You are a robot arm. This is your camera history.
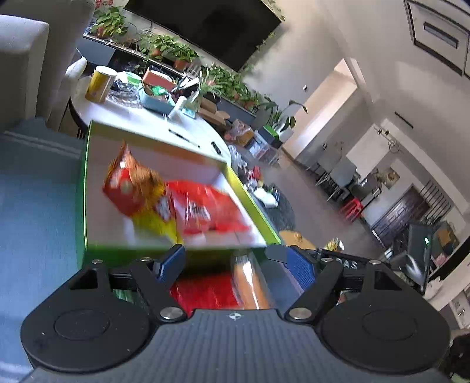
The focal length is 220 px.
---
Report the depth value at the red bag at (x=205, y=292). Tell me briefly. The camera is 22 centimetres from the red bag at (x=205, y=292).
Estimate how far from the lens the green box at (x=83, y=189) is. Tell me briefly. I'd say 17 centimetres.
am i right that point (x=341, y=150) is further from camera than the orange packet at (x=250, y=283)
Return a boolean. True
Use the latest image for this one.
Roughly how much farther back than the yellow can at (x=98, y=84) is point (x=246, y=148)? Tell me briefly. About 220 centimetres.
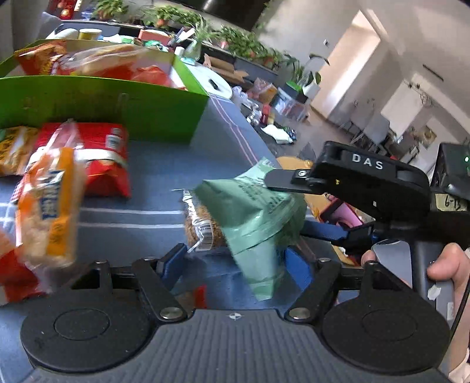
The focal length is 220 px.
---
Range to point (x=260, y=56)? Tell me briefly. The camera is 216 centimetres from point (x=260, y=56).
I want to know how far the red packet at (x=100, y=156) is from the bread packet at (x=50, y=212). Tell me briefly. Best guess: 8 centimetres.
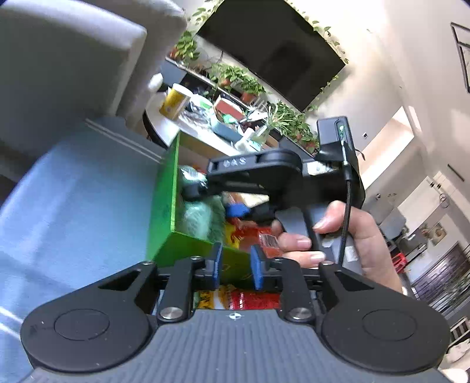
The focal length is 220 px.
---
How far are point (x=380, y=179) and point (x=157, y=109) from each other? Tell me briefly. roughly 414 centimetres
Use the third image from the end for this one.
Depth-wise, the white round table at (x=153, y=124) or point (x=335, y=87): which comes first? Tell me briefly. That would be the white round table at (x=153, y=124).
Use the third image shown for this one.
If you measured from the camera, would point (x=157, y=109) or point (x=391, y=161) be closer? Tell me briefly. point (x=157, y=109)
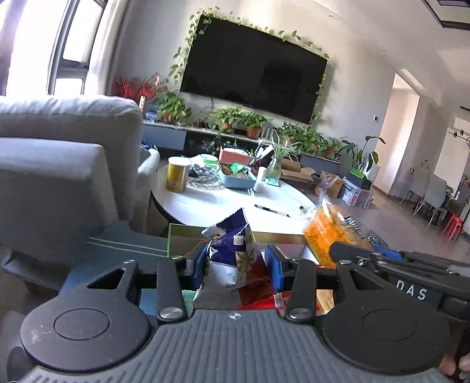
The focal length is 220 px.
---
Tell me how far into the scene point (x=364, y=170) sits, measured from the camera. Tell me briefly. Approximately 251 centimetres.
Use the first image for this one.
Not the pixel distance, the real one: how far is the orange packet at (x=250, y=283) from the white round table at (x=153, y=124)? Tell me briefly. My estimate is 68 centimetres.
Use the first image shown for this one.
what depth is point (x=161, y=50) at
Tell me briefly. 163 centimetres, roughly.
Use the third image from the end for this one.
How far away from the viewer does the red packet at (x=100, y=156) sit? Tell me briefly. The depth is 15 centimetres.
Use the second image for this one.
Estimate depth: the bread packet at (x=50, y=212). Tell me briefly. Maybe 9 centimetres.
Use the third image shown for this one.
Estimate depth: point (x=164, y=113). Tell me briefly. Approximately 70 centimetres.
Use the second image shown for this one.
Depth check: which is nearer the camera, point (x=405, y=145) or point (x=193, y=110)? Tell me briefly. Looks like point (x=193, y=110).
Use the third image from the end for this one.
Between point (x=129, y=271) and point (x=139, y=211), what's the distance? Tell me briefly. Around 9 centimetres.
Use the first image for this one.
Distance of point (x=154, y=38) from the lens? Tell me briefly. 156 centimetres, roughly.
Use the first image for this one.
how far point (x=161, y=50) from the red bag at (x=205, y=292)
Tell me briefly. Estimated: 213 centimetres.
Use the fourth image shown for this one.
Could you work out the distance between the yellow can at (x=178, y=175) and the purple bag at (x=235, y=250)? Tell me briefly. Around 68 centimetres, point to point.
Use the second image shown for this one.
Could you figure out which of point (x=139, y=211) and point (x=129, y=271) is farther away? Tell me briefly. I'd go with point (x=139, y=211).
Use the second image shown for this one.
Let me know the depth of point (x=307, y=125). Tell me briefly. It's roughly 282 centimetres from the lens.
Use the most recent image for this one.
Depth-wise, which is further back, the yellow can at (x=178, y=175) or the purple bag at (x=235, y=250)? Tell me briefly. The yellow can is deeper.
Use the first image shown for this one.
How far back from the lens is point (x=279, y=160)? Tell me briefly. Somewhere near 352 centimetres.
